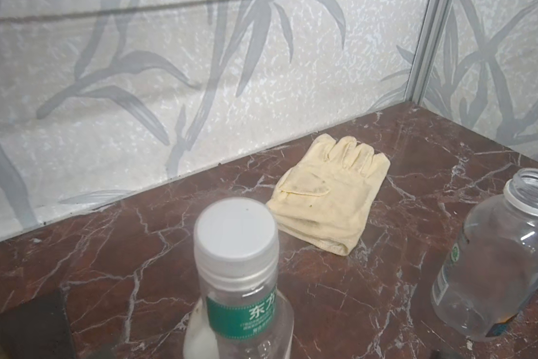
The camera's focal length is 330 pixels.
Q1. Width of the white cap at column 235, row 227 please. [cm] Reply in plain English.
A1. The estimated width of the white cap at column 235, row 227 is 4 cm.

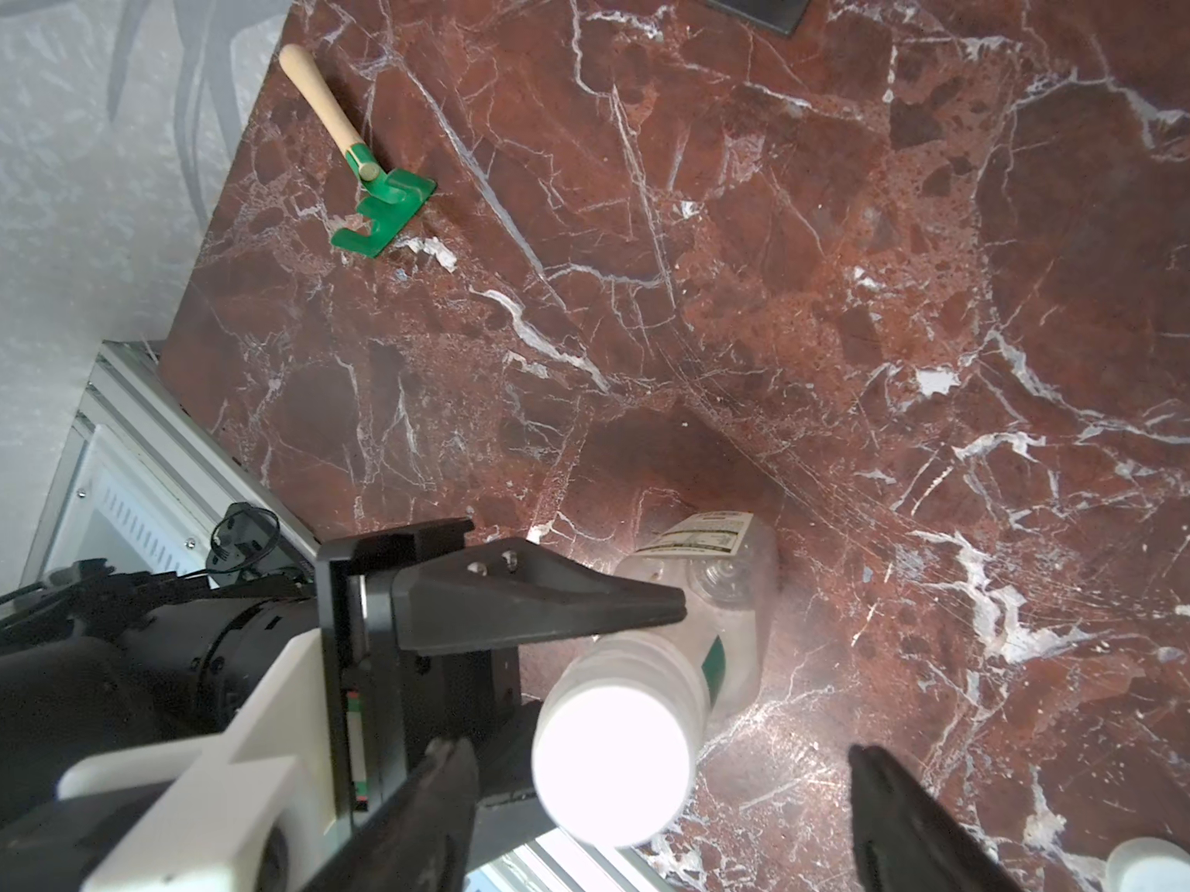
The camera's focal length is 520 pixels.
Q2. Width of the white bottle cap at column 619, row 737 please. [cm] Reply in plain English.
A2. The estimated width of the white bottle cap at column 619, row 737 is 4 cm.

